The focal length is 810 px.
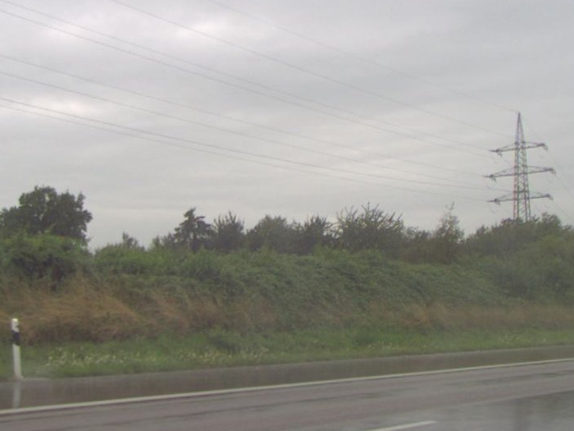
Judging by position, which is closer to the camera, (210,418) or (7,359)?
(210,418)

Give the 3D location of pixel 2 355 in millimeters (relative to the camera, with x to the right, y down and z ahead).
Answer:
(-5985, 2795, 16364)

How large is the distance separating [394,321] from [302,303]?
3.93 metres

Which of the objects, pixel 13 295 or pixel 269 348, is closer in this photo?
pixel 13 295

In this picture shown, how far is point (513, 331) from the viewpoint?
105 ft

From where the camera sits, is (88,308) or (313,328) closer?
(88,308)

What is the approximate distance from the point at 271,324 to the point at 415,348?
403 cm

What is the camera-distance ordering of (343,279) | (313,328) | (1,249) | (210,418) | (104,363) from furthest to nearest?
(343,279) → (313,328) → (1,249) → (104,363) → (210,418)

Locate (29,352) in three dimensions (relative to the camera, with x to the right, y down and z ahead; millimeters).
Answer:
(-5539, 2819, 16883)

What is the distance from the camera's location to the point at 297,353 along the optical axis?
64.8ft

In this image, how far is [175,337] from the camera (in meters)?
20.4

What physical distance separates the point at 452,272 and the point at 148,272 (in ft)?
55.1

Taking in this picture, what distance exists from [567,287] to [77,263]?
91.9ft

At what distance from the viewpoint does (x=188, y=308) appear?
22.0 metres

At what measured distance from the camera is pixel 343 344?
2434 centimetres

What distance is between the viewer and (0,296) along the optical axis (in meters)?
18.4

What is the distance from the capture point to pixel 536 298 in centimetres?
3764

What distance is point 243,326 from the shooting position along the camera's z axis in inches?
886

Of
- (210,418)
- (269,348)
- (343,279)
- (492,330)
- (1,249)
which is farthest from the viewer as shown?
(492,330)

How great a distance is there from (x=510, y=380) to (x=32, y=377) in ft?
27.5

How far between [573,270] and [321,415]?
3528 cm

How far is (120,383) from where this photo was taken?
1915 centimetres

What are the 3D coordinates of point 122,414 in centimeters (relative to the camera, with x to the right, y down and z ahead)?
(-199, 231, 954)
